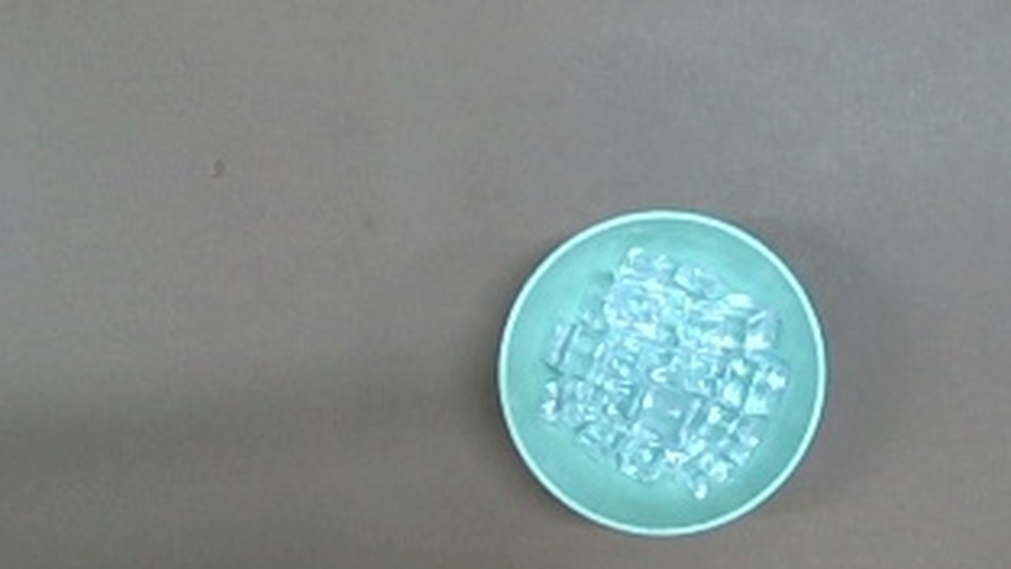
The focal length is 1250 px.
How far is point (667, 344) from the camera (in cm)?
54.6
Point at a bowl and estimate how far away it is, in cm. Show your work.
Location: (570, 289)
Opposite edges: (499, 373), (825, 373)
Span in pixels = 825 - 499 = 326 px
True span ≈ 13.8 cm
Depth = focal length * true span / span in pixels = 1250 * 13.8 / 326 = 52.9 cm
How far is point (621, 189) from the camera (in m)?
0.56
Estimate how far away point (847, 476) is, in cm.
57.5
